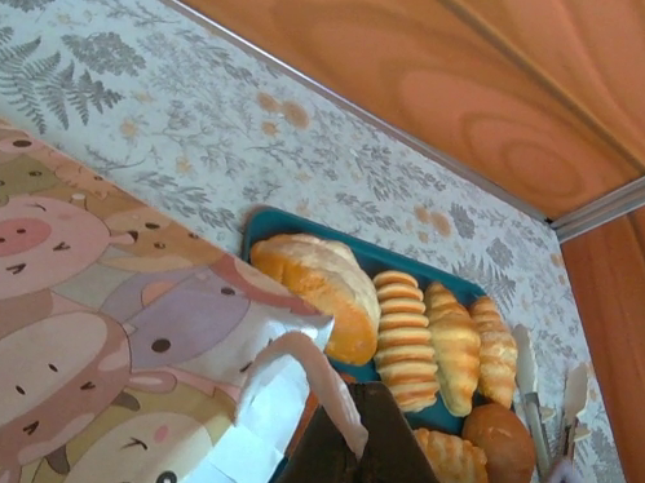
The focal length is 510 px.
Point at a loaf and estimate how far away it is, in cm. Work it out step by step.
Location: (321, 270)
Endpoints: (284, 235), (375, 346)
Apparent size = sqrt((375 - 284)^2 + (346 - 235)^2) = 144 px
True size: about 13.5 cm
Depth = focal length * true size / apparent size = 510 * 13.5 / 144 = 47.8 cm
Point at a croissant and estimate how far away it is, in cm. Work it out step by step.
Location: (455, 339)
Endpoints: (446, 290), (467, 412)
Apparent size = sqrt((467 - 446)^2 + (412 - 290)^2) = 124 px
True size: about 13.7 cm
Depth = focal length * true size / apparent size = 510 * 13.7 / 124 = 56.3 cm
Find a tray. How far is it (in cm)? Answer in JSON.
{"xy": [265, 222], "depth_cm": 50.6}
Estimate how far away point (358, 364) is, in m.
0.484
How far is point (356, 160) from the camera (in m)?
0.660
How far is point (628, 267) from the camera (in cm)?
89.9
